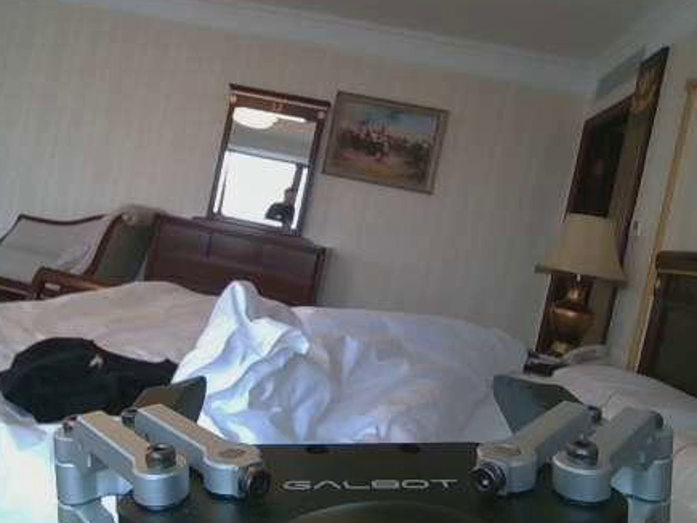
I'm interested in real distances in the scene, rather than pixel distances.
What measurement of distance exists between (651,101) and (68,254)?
3.412 metres

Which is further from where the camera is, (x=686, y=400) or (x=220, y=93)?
(x=220, y=93)

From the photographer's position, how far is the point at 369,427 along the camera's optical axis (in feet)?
3.469

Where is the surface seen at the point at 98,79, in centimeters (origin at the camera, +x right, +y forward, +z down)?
(-177.7, 435.6, -129.2)

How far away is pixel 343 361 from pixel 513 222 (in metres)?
3.352

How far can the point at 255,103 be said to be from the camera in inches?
169.70

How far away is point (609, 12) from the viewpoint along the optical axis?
3.438 m

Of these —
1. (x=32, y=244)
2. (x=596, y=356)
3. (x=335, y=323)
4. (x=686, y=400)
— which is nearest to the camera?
(x=335, y=323)

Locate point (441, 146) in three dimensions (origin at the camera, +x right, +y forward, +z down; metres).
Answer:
(0.627, 4.326, -0.783)

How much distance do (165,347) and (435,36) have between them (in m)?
3.432

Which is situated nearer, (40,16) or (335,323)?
(335,323)

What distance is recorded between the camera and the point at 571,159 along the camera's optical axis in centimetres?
430.9

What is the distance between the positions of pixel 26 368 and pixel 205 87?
3.615m

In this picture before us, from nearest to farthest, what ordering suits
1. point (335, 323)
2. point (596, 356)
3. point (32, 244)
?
1. point (335, 323)
2. point (596, 356)
3. point (32, 244)

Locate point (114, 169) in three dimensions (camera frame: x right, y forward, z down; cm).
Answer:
(-166.2, 438.3, -65.4)

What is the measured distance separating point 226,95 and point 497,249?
214.6cm

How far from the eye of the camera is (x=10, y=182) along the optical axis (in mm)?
4394

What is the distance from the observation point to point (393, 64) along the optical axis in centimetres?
431.2

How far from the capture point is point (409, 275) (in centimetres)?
436.6

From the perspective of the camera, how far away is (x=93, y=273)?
373.4 cm

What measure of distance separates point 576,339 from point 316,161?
6.875ft

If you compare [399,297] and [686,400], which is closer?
[686,400]

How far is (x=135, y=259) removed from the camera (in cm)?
403.7
